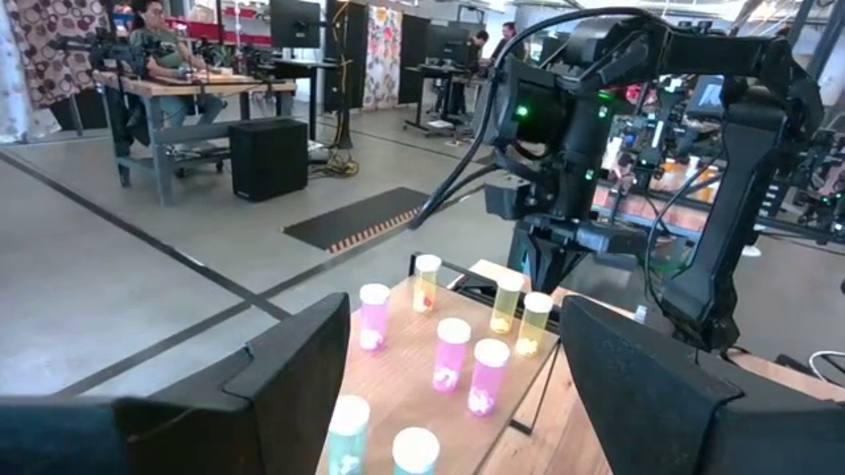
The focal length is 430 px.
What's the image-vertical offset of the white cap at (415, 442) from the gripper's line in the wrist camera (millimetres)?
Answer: down by 143mm
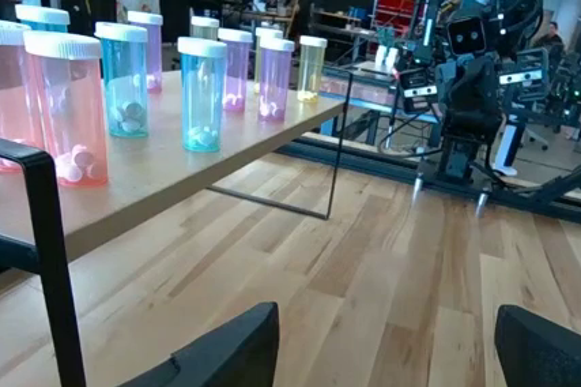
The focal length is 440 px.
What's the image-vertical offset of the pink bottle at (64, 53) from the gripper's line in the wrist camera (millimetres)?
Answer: up by 69mm
